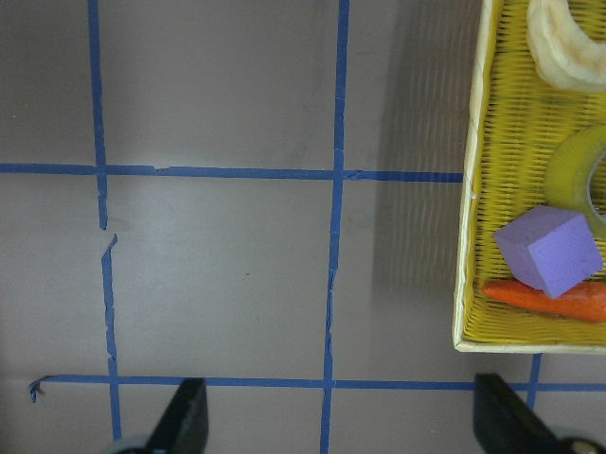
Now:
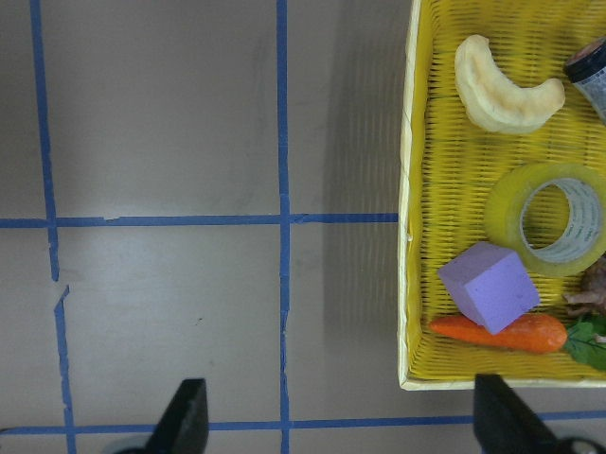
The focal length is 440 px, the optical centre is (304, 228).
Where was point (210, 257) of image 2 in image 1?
[260, 212]
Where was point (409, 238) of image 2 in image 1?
[473, 196]
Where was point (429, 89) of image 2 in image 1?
[497, 42]
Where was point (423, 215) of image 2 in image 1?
[483, 175]
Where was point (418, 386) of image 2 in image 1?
[472, 348]
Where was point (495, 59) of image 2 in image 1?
[570, 12]
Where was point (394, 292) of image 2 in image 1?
[445, 255]
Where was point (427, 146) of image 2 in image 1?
[490, 103]
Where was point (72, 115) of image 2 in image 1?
[125, 59]
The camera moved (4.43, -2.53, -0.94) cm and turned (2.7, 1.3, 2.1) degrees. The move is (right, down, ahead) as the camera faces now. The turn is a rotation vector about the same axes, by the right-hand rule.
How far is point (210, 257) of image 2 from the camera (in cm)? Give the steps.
Same point in image 1: (260, 212)
Lens distortion: small
Without the rotation = (260, 212) rotated by (-2.7, -1.3, -2.1) degrees = (250, 235)
Shift in x = 250 − 210 = 40 px
Pixels from centre = 250 − 304 = -54 px
Depth = (focal length × move right − pixels from centre × move ahead) / shift = (440 × 4.43 − (-54) × (-0.94)) / 40 = (1949.2 − 50.76) / 40 = 1898.44 / 40 = 47.5 cm
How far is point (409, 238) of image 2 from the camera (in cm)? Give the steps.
Same point in image 1: (473, 196)
Lens distortion: small
Without the rotation = (473, 196) rotated by (-2.7, -1.3, -2.1) degrees = (460, 211)
Shift in x = 460 − 409 = 51 px
Pixels from centre = 460 − 304 = 156 px
Depth = (focal length × move right − pixels from centre × move ahead) / shift = (440 × 4.43 − 156 × (-0.94)) / 51 = (1949.2 − (-146.64)) / 51 = 2095.84 / 51 = 41.1 cm
